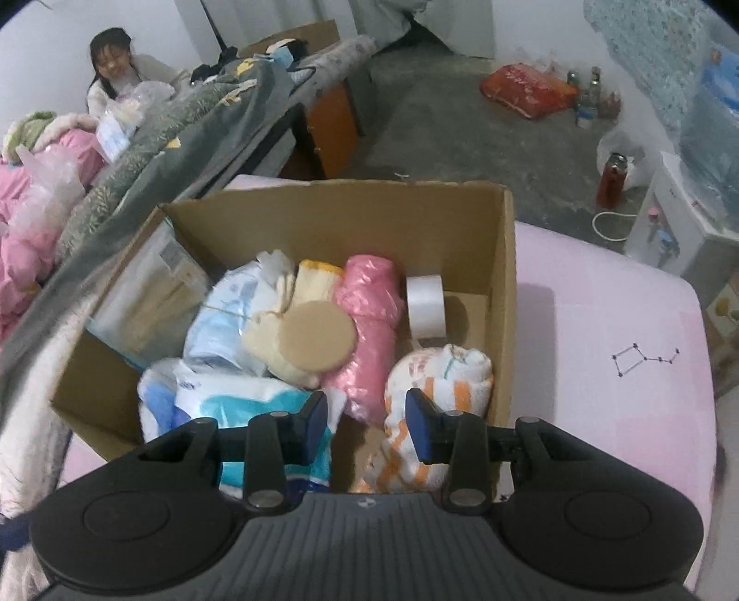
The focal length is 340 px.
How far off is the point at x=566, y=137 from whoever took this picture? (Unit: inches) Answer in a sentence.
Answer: The camera is separated from the point at x=566, y=137 by 44.5 inches.
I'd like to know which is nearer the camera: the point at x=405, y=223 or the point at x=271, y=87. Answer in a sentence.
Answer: The point at x=405, y=223 and the point at x=271, y=87 differ in depth, and the closer of them is the point at x=405, y=223.
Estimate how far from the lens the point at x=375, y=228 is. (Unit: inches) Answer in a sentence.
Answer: The camera is separated from the point at x=375, y=228 by 9.6 inches.
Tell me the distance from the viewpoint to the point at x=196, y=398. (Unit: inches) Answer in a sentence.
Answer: Looking through the camera, the point at x=196, y=398 is about 8.2 inches away.
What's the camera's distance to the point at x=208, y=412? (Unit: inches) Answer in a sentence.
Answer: Along the camera's viewing axis, the point at x=208, y=412 is 7.9 inches out.
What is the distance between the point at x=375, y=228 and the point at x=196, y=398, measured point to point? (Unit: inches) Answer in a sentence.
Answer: The real-world distance between the point at x=375, y=228 and the point at x=196, y=398 is approximately 6.8 inches.
